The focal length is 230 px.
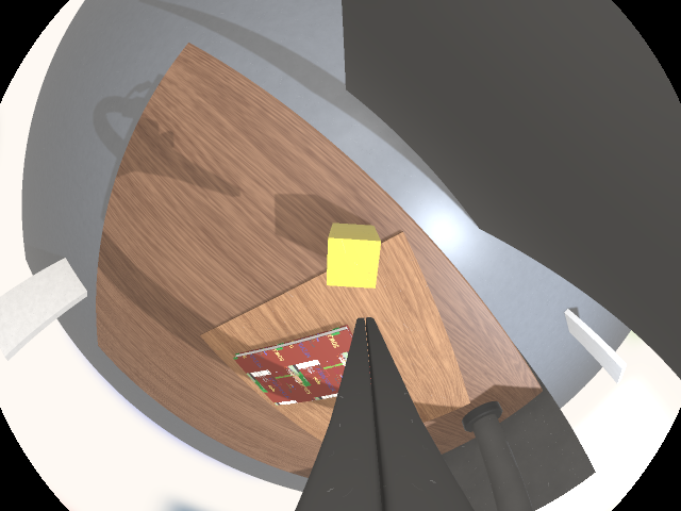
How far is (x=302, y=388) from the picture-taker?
0.295 m

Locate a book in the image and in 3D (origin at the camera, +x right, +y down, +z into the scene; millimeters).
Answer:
(299,366), at (-54, 146, 278)

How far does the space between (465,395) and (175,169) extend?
1.788 ft

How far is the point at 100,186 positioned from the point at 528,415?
2493mm

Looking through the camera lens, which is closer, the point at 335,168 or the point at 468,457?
the point at 335,168

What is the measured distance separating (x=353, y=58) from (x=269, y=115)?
56.6 cm

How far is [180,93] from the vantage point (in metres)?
0.173

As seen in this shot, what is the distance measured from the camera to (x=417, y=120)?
62.5 cm

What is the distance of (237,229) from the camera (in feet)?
0.749

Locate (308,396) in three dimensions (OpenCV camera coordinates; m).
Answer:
(-0.049, 0.212, 0.302)

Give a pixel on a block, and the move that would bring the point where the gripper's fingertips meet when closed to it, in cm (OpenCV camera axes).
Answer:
(352, 256), offset (-0.4, -3.6, 5.2)

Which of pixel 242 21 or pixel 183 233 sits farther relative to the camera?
pixel 242 21

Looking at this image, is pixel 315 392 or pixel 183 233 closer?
pixel 183 233

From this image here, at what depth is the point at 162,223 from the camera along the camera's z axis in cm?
22.8

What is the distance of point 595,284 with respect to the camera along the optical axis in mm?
318

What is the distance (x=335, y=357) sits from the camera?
0.881ft

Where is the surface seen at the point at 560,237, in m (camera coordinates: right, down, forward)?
(0.540, -0.043, 0.387)

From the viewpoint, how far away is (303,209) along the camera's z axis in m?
0.219

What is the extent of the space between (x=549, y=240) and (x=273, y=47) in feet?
4.410
